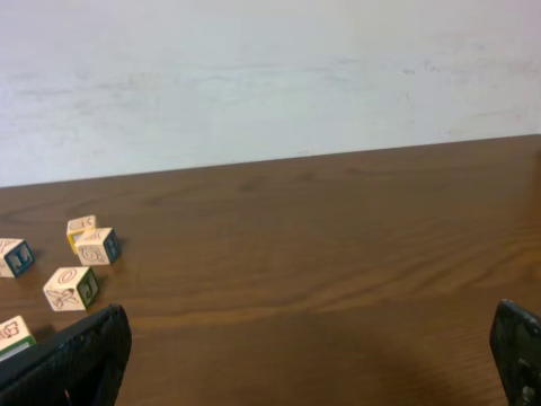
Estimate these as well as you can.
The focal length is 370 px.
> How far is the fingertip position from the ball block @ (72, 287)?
About 312 millimeters.
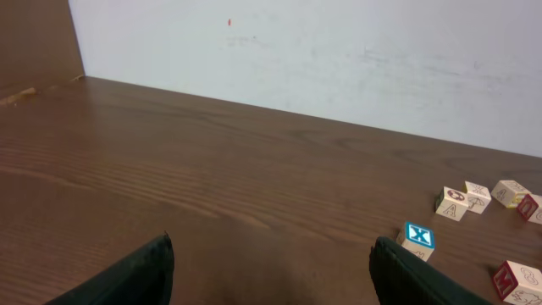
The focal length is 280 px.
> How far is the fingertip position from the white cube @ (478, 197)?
About 402 millimeters.
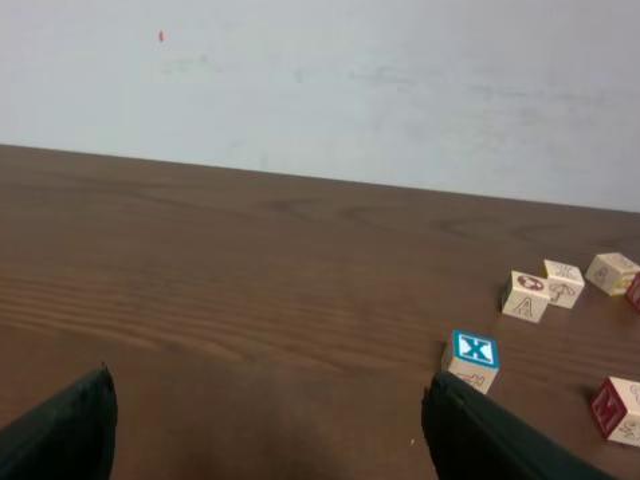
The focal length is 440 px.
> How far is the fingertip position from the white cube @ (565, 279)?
About 392 millimeters.
